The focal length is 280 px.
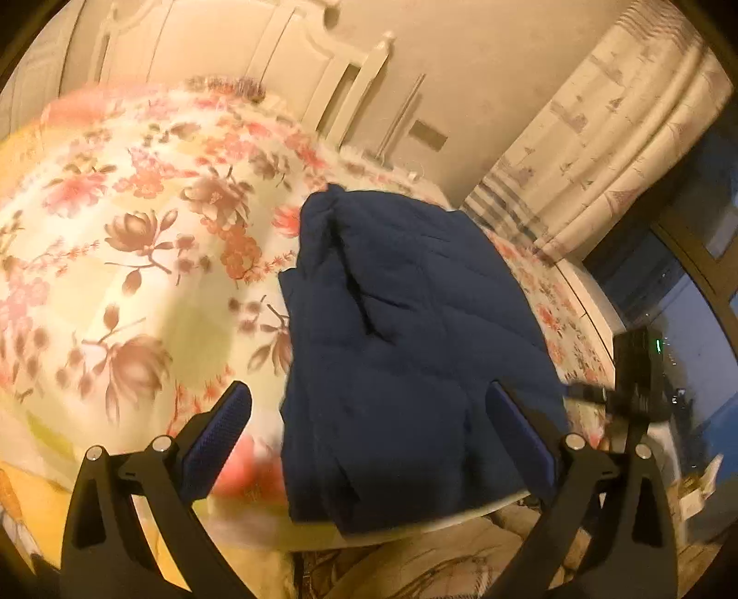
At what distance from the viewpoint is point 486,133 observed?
3.594ft

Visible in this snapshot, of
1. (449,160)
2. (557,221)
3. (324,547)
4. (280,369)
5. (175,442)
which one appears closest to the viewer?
(175,442)

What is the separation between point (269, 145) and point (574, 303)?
2.860 feet

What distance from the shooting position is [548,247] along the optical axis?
0.74 meters

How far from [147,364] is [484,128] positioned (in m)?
1.46

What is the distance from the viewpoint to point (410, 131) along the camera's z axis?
1106 millimetres

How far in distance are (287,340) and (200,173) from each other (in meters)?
0.20

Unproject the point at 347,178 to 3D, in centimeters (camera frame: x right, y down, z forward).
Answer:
(-3.7, -23.2, 48.5)

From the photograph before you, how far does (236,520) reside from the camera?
4.85 inches

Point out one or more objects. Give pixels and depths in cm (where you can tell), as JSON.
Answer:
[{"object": "floral bed", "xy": [138, 240], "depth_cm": 16.7}, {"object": "folded navy puffer jacket", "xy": [406, 332]}]

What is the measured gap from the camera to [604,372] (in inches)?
20.97

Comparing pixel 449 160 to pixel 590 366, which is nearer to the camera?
pixel 590 366

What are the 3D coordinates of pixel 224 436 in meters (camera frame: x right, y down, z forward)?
(-0.050, 0.047, 0.084)

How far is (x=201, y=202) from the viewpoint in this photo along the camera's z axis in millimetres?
224

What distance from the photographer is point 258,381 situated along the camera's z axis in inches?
7.64

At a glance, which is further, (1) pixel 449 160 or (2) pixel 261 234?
(1) pixel 449 160

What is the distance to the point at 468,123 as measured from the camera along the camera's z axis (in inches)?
41.97

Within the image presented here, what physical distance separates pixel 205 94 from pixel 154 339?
0.49 m
